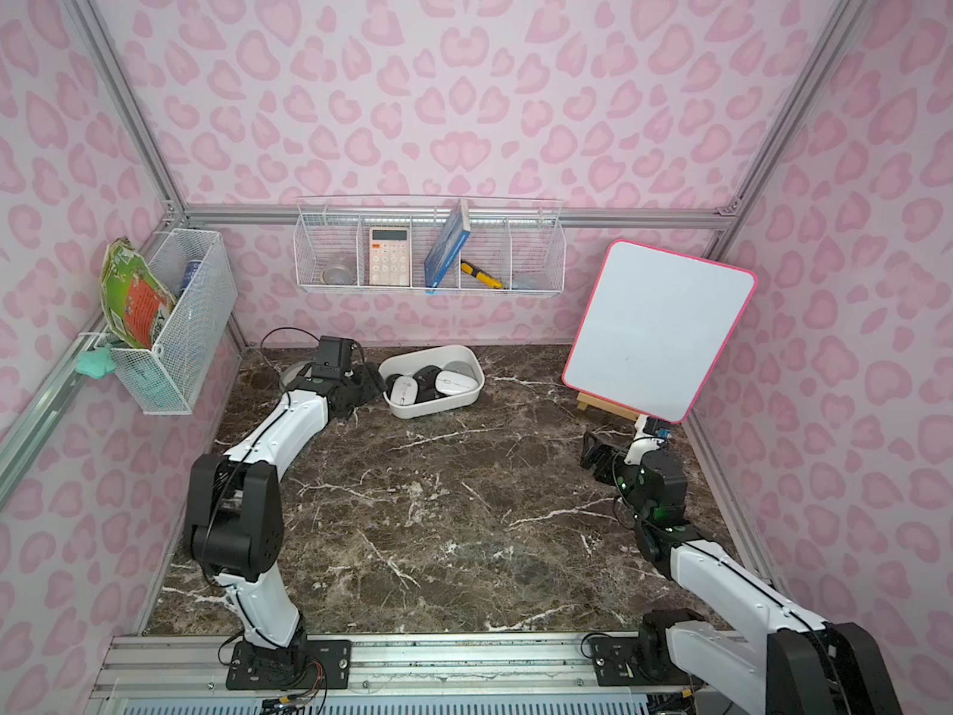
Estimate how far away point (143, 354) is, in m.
0.702
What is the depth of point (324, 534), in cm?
89.9
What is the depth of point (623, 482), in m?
0.750
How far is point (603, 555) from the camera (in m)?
0.866
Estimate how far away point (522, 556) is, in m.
0.866
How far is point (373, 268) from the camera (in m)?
0.971
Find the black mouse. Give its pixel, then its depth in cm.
(425, 377), 111.4 cm
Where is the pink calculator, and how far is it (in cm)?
(389, 245), 96.2 cm
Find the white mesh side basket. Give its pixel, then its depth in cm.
(170, 377), 74.4 cm
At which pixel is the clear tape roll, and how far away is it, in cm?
(335, 274), 99.6 cm
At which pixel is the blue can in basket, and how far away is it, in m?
(192, 266), 0.895 m
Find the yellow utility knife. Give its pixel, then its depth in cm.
(480, 275), 99.6 cm
